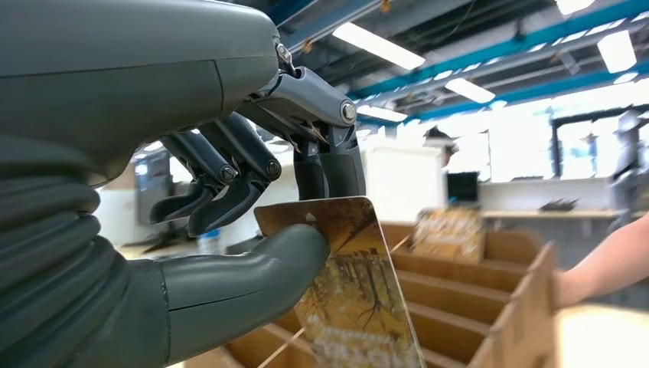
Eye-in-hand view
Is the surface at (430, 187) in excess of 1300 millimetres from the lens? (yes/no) no
